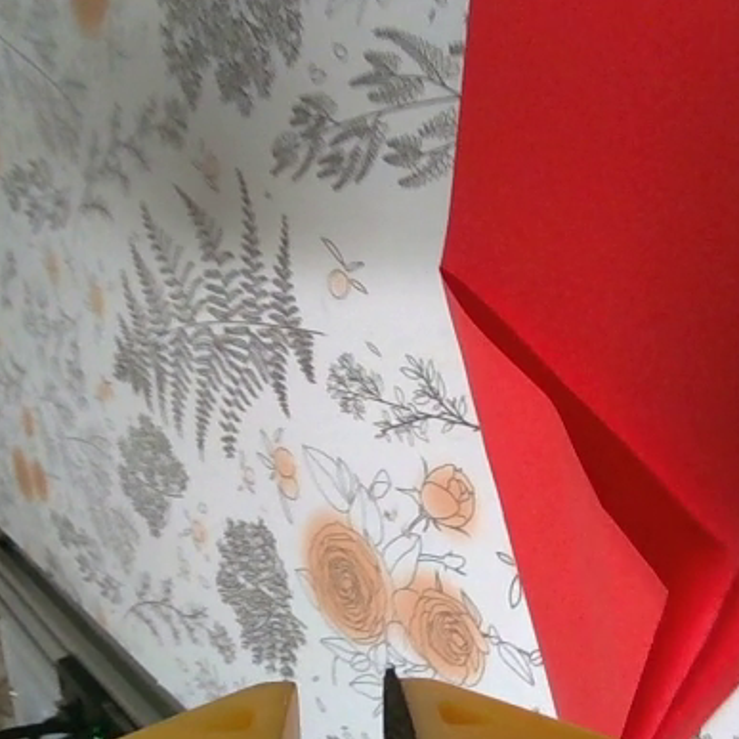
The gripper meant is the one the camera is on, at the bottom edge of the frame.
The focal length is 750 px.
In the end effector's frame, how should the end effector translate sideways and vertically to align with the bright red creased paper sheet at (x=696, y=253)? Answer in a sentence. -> Aligning the claw with the bright red creased paper sheet at (x=696, y=253) in gripper coordinates takes 6.1 centimetres to the right and 4.5 centimetres up.
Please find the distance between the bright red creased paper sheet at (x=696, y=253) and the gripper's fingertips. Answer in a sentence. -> The bright red creased paper sheet is located 9.5 centimetres from the end effector's fingertips.
